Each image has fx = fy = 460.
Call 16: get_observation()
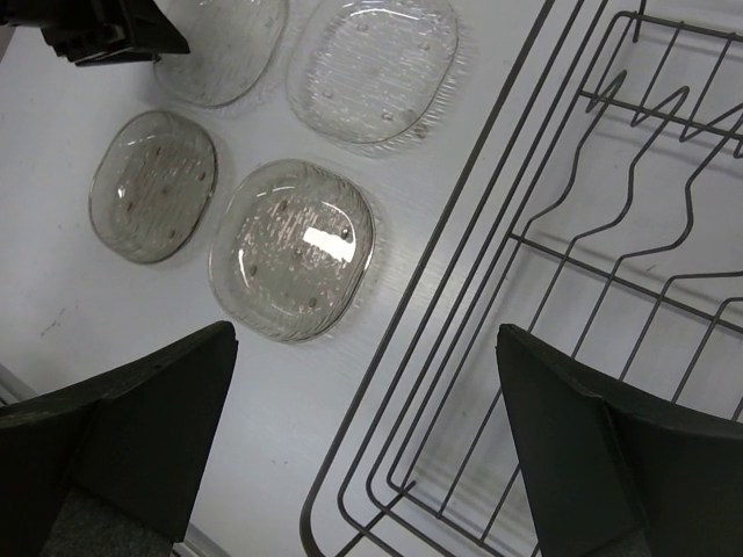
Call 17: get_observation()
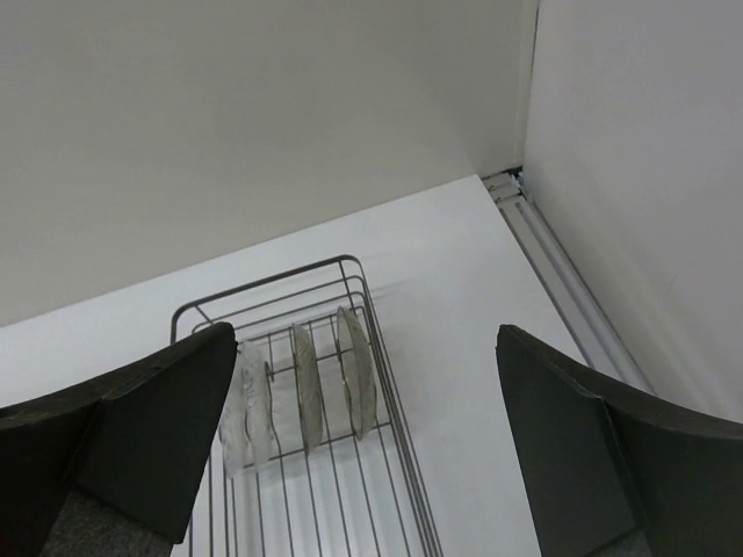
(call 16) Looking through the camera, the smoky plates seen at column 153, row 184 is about 44.9cm away.
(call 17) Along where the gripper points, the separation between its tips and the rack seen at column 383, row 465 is 8.8cm.
